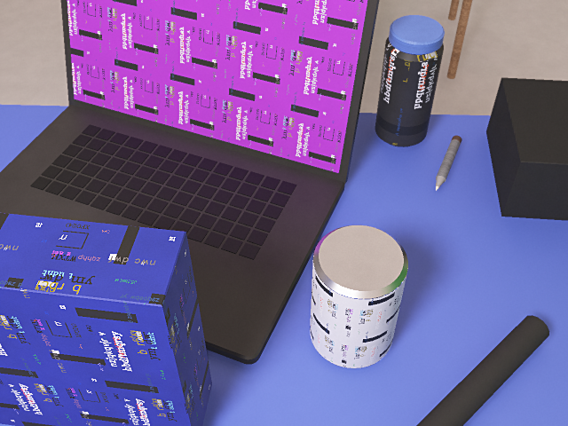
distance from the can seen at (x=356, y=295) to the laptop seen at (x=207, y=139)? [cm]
33.0 cm
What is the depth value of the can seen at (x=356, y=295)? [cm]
48.9 cm
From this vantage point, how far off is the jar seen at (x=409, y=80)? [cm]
68.9 cm
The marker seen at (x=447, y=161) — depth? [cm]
73.1 cm
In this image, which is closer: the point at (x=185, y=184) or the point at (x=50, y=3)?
The point at (x=185, y=184)
